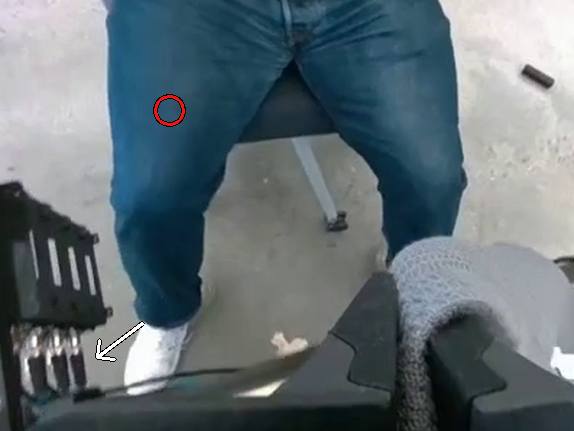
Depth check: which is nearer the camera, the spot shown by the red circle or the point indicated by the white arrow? The spot shown by the red circle.
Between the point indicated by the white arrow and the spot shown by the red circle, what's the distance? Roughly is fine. 0.74 metres.
